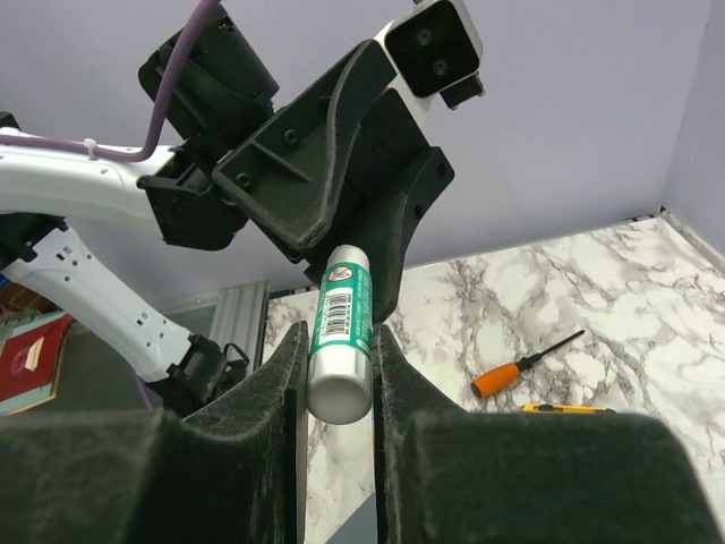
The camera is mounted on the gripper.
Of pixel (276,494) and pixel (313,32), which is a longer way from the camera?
Of the two, pixel (276,494) and pixel (313,32), the farther is pixel (313,32).
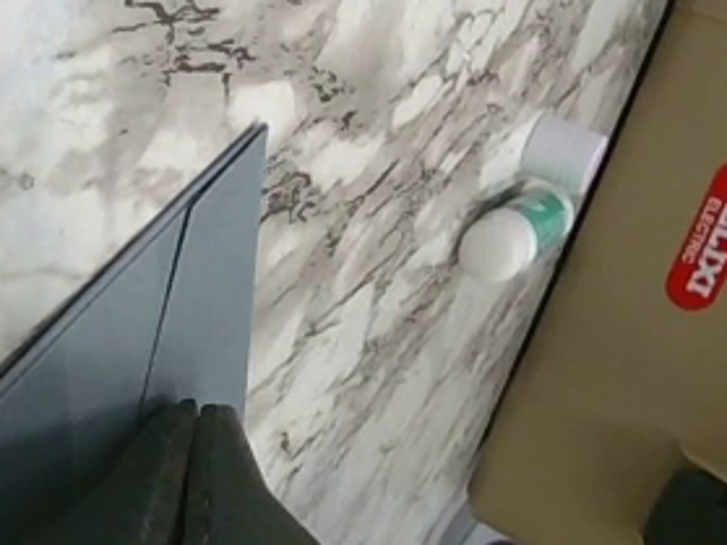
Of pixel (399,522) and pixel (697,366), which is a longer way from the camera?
Of the two, pixel (399,522) and pixel (697,366), the farther is pixel (697,366).
